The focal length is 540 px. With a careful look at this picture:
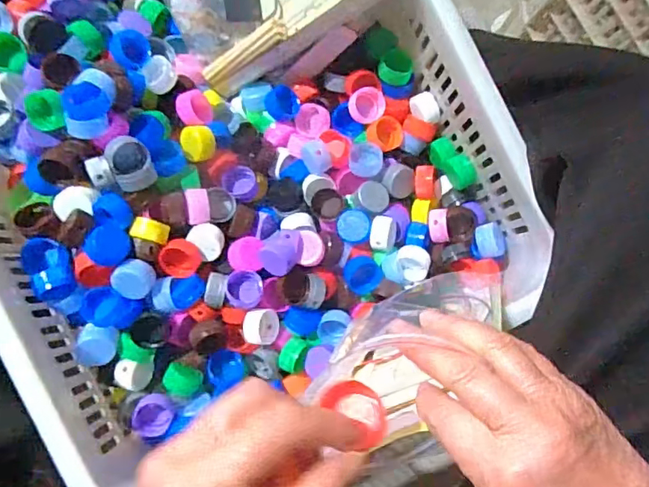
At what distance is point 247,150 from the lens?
0.545 meters

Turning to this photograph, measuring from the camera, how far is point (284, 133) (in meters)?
0.537

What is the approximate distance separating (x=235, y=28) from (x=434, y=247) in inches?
10.83

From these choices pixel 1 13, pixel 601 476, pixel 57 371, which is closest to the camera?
pixel 601 476

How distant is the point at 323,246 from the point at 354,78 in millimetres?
164

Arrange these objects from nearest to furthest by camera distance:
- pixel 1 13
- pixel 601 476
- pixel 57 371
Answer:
pixel 601 476 < pixel 57 371 < pixel 1 13

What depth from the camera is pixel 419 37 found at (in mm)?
483

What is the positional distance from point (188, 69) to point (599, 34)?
424 millimetres

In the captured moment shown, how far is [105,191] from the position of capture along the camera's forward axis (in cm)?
47.1

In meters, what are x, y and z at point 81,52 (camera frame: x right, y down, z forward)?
(-0.213, -0.169, 0.498)

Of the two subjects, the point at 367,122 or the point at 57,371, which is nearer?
the point at 57,371

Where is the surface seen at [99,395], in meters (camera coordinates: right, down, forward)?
(-0.192, 0.130, 0.483)

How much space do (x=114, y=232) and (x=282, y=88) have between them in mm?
205

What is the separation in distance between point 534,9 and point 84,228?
1.804 ft

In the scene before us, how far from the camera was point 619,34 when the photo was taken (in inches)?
20.74

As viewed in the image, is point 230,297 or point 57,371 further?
point 230,297

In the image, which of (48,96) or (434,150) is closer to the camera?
(48,96)

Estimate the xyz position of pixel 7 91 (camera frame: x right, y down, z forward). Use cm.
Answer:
(-26.7, -12.9, 48.2)

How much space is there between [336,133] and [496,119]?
0.506 ft

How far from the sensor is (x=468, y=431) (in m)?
0.248

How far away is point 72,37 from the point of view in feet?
1.619

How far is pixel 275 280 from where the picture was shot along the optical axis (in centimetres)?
49.7

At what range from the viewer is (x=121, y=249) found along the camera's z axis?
478 millimetres
